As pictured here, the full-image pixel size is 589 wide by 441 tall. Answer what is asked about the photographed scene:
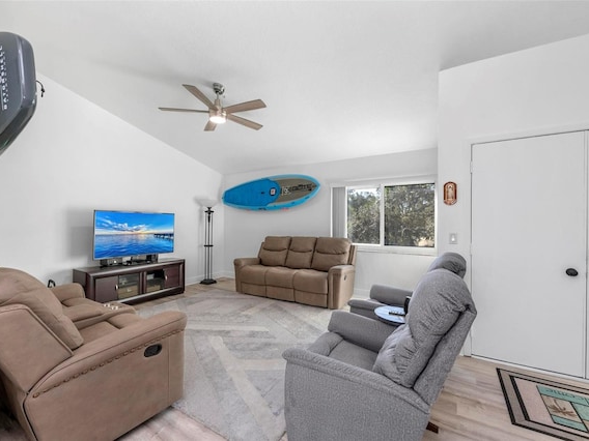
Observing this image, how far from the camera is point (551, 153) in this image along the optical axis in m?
2.31

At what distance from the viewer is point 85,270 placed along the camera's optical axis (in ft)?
12.1

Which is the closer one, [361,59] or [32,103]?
[32,103]

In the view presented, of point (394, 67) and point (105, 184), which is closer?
point (394, 67)

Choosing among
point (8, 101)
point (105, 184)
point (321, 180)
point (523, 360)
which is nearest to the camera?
point (8, 101)

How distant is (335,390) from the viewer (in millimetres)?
1305

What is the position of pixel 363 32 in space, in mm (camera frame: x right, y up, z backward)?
(560, 1530, -2299)

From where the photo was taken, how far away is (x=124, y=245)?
4.16 m

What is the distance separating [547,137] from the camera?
2.33 m

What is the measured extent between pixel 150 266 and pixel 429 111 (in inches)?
171

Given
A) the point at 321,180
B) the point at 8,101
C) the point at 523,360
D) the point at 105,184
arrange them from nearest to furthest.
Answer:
1. the point at 8,101
2. the point at 523,360
3. the point at 105,184
4. the point at 321,180

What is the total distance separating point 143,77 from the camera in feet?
10.9

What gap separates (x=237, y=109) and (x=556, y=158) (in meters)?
2.89

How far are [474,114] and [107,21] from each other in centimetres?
342

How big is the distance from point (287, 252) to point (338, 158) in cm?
184

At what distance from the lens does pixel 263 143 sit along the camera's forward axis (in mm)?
4609

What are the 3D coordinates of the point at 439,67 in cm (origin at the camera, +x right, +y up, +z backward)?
(135, 142, -264)

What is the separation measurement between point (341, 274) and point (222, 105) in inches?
109

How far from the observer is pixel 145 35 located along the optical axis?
8.66ft

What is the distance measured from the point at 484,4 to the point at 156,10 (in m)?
2.52

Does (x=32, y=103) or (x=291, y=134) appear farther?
(x=291, y=134)

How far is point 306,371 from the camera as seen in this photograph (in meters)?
1.37

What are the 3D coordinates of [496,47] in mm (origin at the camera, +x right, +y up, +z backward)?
(1682, 1449, -2360)
